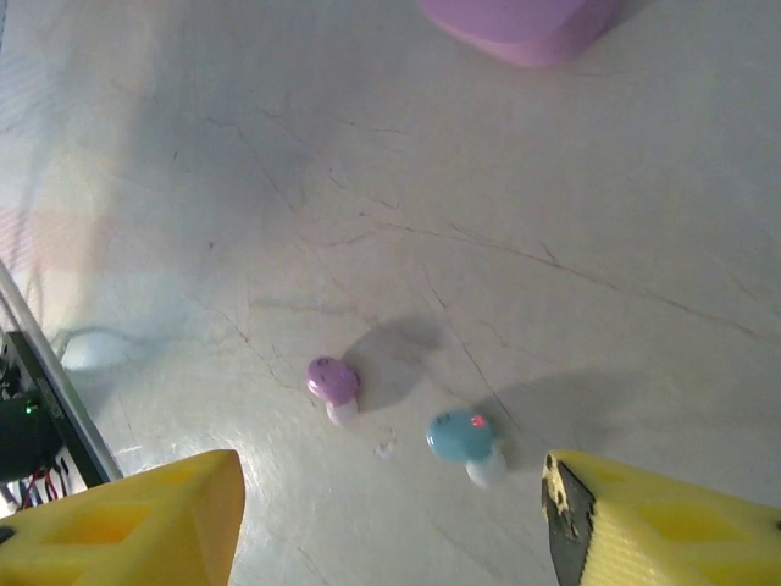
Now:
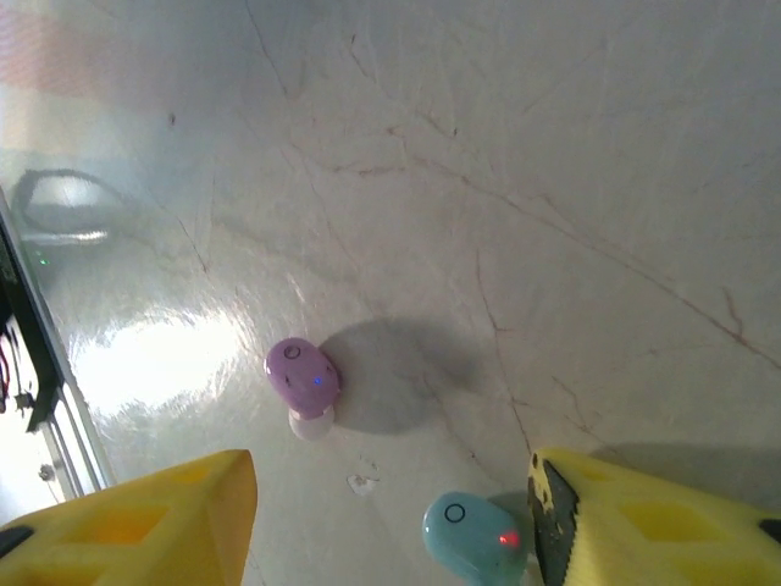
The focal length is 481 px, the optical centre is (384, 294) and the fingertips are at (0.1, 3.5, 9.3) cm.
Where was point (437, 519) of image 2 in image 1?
[434, 427]
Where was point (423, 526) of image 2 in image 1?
[428, 439]
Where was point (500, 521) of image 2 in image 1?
[471, 413]
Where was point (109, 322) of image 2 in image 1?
[162, 416]
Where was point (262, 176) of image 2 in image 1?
[283, 263]
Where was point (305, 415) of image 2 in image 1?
[339, 402]
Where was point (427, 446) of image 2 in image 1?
[422, 397]
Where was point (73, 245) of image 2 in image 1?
[124, 365]
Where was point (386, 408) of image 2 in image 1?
[391, 384]
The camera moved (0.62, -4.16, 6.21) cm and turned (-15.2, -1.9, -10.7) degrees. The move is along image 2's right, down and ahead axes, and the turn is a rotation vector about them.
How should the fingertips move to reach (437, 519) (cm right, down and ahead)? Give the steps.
Same point in image 1: (434, 427)
Lens distortion: small
Without the rotation = (434, 427) rotated by (15.2, 1.9, 10.7) degrees = (435, 305)
Parallax in y = 305 - 519 = -214 px
Pixels from centre = 305 - 294 = 11 px
Depth = (focal length * move down - pixels from centre * move ahead) / parallax = (481 * (-4.16) - 11 * 6.21) / (-214) = (-2000.96 - 68.31) / (-214) = -2069.27 / (-214) = 9.7 cm
Right of the camera = (x - centre x) * depth / focal length = (437 - 384) * 9.7 / 481 = 1.1 cm
Down from the camera = (y - centre y) * depth / focal length = (519 - 294) * 9.7 / 481 = 4.5 cm
From the fingertips = (right, down, depth) - fingertips = (1.1, 4.5, 9.7) - (0.1, 3.5, 9.3) = (1.0, 1.0, 0.4) cm
Is that point where the fingertips would close? maybe
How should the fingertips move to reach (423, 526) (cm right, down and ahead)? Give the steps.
Same point in image 1: (428, 439)
Lens distortion: small
Without the rotation = (428, 439) rotated by (15.2, 1.9, 10.7) degrees = (427, 315)
Parallax in y = 315 - 526 = -211 px
Pixels from centre = 315 - 294 = 21 px
Depth = (focal length * move down - pixels from centre * move ahead) / parallax = (481 * (-4.16) - 21 * 6.21) / (-211) = (-2000.96 - 130.41) / (-211) = -2131.37 / (-211) = 10.1 cm
Right of the camera = (x - centre x) * depth / focal length = (423 - 384) * 10.1 / 481 = 0.8 cm
Down from the camera = (y - centre y) * depth / focal length = (526 - 294) * 10.1 / 481 = 4.9 cm
From the fingertips = (right, down, depth) - fingertips = (0.8, 4.9, 10.1) - (0.1, 3.5, 9.3) = (0.7, 1.4, 0.8) cm
Is that point where the fingertips would close? maybe
